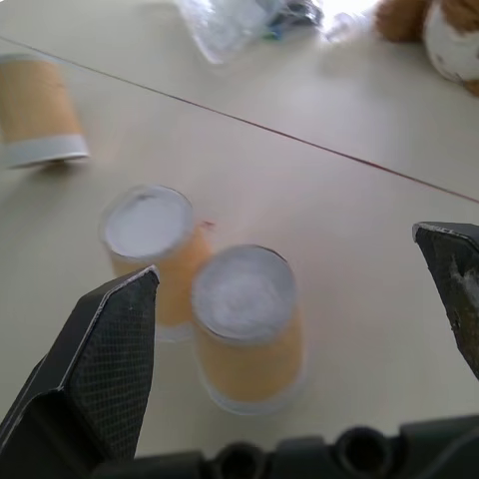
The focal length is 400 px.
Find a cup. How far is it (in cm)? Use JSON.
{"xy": [41, 130], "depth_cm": 32.1}
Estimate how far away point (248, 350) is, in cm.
18.0
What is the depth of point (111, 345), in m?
0.07
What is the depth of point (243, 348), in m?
0.18
